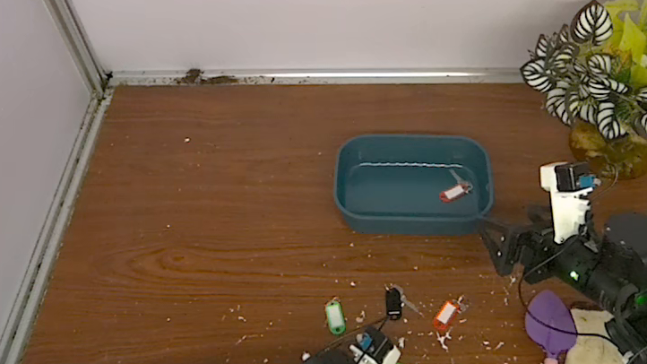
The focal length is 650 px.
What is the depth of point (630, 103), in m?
0.913
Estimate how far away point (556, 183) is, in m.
0.760
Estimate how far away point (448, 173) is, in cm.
109.6
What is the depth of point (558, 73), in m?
0.944
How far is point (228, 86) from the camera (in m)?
1.260
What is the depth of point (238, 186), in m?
1.098
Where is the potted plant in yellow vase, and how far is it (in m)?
(616, 74), 0.910 m
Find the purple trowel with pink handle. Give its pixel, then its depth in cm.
(552, 321), 90.8 cm
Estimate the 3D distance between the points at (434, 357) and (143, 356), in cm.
40.7
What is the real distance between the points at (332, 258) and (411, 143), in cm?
22.2
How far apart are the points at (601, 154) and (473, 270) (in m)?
0.307
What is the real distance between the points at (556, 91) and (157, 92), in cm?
75.9
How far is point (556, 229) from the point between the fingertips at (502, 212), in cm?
10.3
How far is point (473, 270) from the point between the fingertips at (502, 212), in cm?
17.0
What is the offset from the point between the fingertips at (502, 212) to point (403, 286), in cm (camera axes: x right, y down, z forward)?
-12.3, 12.3, 11.3
